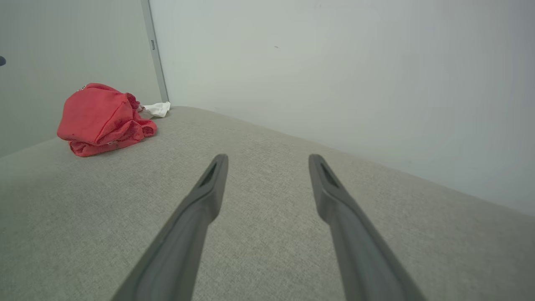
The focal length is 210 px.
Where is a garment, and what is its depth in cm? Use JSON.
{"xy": [103, 126], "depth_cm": 31.6}
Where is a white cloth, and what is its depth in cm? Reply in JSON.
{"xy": [156, 110], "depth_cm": 48.7}
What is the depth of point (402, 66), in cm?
39.8
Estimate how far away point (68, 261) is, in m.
0.18
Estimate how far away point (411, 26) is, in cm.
36.7
